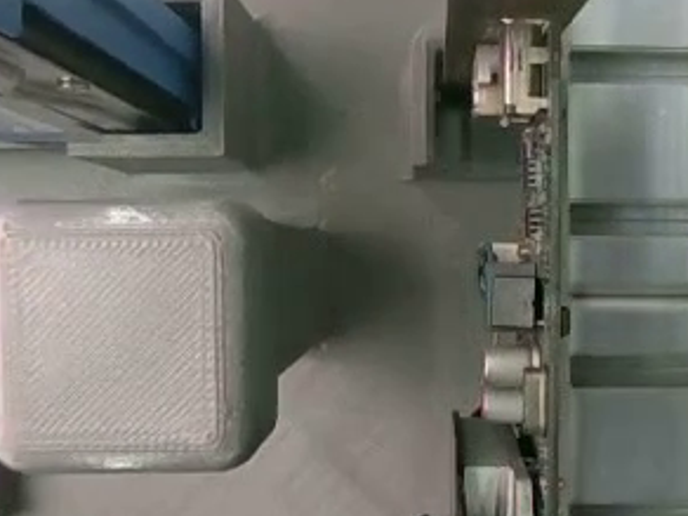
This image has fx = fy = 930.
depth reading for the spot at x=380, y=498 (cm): 23.8
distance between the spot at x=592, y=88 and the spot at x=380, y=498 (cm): 12.0
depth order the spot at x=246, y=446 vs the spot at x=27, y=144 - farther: spot at x=27, y=144
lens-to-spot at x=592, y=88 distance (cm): 23.7
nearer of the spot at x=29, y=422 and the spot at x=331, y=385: spot at x=29, y=422
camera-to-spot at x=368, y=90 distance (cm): 23.7
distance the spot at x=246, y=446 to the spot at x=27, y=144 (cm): 15.4
